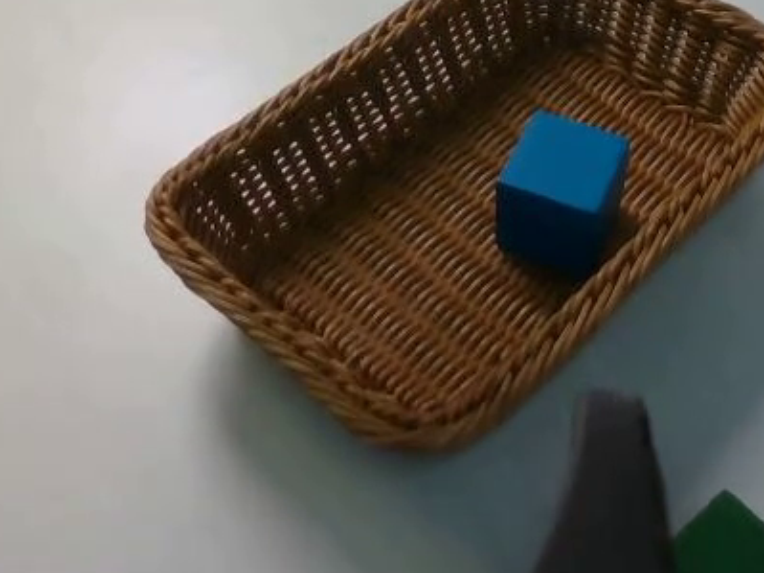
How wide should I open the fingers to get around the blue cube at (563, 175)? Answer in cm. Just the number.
5.6
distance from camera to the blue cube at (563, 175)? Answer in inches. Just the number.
21.1
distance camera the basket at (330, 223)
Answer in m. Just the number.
0.588
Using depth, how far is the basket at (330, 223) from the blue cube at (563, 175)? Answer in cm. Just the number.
12.9
